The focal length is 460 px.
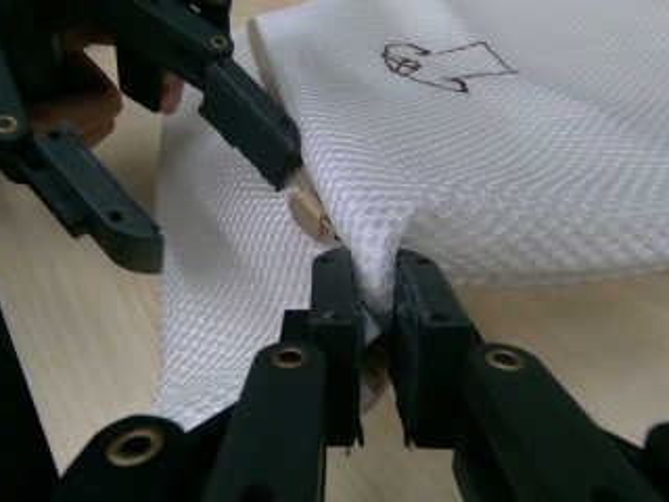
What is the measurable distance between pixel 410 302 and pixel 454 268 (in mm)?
36

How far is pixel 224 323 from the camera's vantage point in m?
0.130

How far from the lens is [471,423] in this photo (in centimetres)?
6.7

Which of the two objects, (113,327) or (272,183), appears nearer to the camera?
(272,183)

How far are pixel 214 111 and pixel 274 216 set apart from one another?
47 millimetres

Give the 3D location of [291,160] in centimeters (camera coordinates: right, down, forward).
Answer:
(-1.2, -2.6, 13.1)

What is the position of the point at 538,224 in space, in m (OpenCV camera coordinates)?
(0.046, -0.006, 0.103)

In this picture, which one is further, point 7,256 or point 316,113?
point 7,256

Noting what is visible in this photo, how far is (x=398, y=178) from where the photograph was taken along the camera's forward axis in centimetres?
11.1

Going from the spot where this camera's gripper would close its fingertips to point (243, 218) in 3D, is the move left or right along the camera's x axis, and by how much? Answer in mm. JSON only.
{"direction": "left", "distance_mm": 38}

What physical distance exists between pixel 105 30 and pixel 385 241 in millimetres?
141

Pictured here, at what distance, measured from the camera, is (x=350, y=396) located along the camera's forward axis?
2.84 inches

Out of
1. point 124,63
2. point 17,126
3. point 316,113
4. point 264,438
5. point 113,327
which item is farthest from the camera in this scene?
point 113,327

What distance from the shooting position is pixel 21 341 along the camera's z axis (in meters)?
0.199

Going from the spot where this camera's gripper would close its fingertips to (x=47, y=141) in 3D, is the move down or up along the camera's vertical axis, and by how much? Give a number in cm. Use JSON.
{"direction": "up", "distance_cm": 3.6}

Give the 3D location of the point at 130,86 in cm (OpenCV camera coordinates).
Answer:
(-8.2, -6.6, 18.1)

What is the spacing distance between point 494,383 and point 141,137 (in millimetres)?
268

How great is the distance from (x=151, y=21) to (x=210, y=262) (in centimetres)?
8.2

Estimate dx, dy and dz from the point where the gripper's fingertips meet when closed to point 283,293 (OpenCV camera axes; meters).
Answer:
(-0.021, 0.005, 0.011)

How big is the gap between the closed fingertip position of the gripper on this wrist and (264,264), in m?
0.037

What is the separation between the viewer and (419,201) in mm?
99

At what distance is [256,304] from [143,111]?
8.57 inches

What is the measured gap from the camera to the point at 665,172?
13.4cm

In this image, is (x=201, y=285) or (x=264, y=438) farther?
(x=201, y=285)

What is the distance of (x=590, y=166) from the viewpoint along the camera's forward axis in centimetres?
13.9

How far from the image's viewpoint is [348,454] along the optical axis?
0.479 feet

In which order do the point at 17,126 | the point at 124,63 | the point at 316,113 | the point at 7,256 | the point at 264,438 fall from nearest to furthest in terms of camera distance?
the point at 264,438, the point at 17,126, the point at 316,113, the point at 124,63, the point at 7,256
